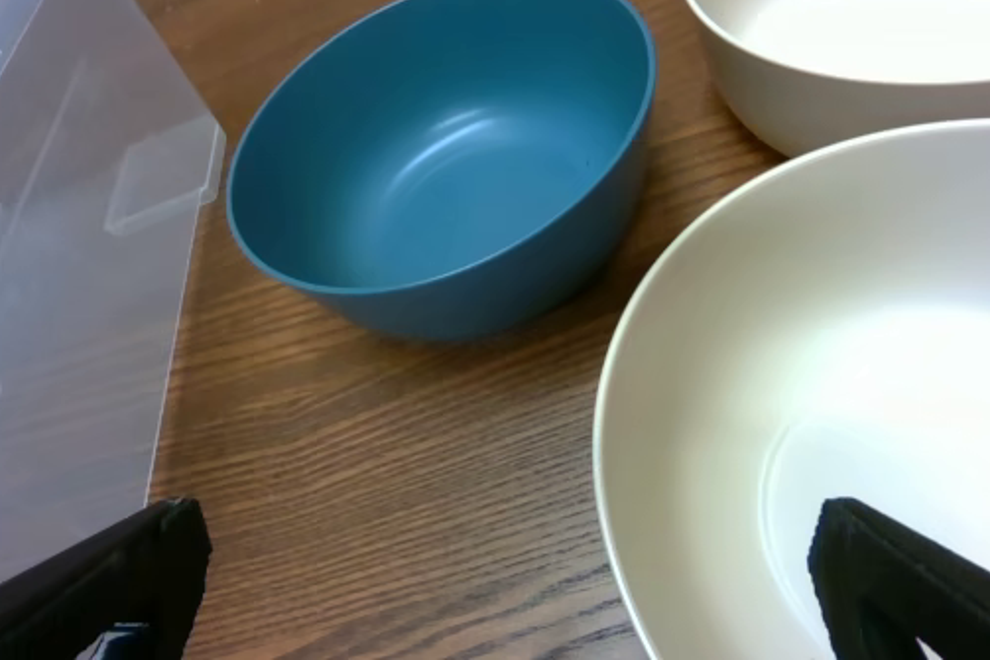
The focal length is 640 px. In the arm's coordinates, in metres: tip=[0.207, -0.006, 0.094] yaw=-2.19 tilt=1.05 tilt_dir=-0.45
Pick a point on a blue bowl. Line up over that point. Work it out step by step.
Blue bowl: at (447, 148)
Where the gripper would land: (609, 634)
Gap right in the picture ≈ -0.057 m
Gap up in the picture ≈ 0.210 m
Picture right, in the arm's axes = (cos(yaw), sin(yaw)) = (cos(-2.19), sin(-2.19)) = (-0.580, -0.814)
Picture up, in the arm's axes = (-sin(yaw), cos(yaw)) = (0.814, -0.580)
Move = gap right · picture right + gap up · picture up = -0.057 · (-0.580, -0.814) + 0.210 · (0.814, -0.580) = (0.204, -0.075) m
Target = tip + move = (0.207, -0.006) + (0.204, -0.075) = (0.411, -0.081) m
Length of the move = √(0.204² + (-0.075)²) = 0.217 m
Lined up to begin with (within 0.02 m)? 0.217 ≥ 0.02, so no
